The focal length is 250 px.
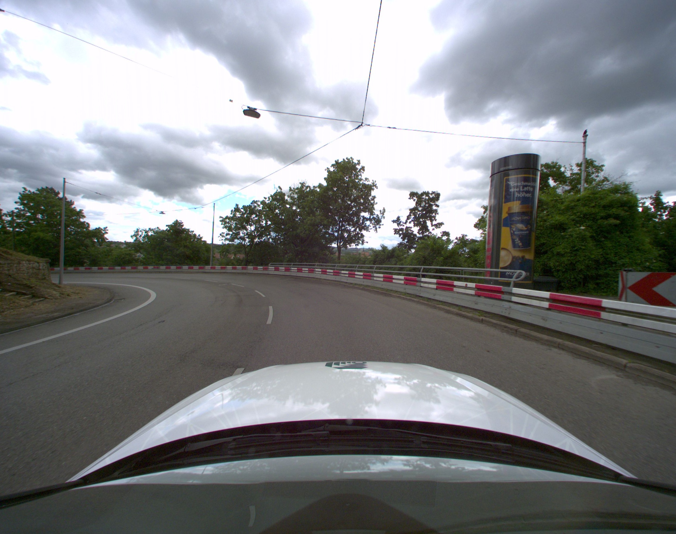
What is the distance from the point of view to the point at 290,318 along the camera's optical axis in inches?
284

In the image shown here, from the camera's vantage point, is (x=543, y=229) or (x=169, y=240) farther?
(x=169, y=240)

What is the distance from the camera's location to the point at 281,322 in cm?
677

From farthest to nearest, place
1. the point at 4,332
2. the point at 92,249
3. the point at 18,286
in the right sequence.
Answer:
the point at 92,249 → the point at 18,286 → the point at 4,332

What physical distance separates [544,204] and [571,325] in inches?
429

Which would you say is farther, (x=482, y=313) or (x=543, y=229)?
(x=543, y=229)

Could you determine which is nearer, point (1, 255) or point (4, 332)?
point (4, 332)

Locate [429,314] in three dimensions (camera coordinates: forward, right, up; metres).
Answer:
(7.19, 2.48, -1.37)

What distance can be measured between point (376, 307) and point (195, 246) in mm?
45753

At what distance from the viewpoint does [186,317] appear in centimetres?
807

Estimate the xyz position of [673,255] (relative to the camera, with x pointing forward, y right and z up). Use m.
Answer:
(11.72, 15.32, 0.44)

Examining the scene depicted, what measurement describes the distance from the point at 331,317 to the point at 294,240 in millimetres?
22474

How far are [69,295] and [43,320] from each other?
7.21 metres

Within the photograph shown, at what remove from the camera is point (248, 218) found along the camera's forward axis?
30.1 meters

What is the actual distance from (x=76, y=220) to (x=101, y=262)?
12.6 meters

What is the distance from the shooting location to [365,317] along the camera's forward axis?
6.99 metres

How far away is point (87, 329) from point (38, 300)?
8.59m

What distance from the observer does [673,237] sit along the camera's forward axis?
12.6m

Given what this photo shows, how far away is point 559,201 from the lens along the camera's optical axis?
42.4ft

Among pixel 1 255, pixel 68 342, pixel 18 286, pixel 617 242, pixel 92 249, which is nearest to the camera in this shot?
pixel 68 342

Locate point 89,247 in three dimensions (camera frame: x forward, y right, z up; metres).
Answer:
(39.51, -39.49, 2.71)

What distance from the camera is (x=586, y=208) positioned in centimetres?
1171

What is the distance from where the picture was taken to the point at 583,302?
4484 millimetres
